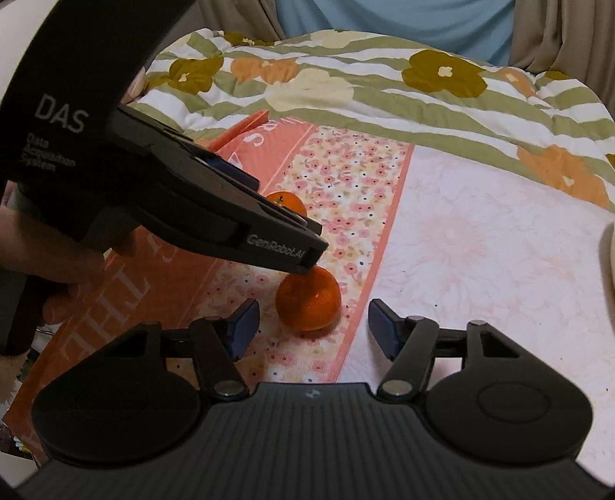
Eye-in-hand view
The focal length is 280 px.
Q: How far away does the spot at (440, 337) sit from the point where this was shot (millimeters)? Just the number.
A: 86
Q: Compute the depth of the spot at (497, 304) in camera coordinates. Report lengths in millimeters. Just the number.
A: 163
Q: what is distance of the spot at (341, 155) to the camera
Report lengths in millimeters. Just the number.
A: 270
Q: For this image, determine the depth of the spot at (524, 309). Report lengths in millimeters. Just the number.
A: 157
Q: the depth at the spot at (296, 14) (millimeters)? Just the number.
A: 1142
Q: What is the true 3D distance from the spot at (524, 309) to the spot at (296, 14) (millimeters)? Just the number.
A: 1558
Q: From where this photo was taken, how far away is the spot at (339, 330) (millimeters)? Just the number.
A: 171
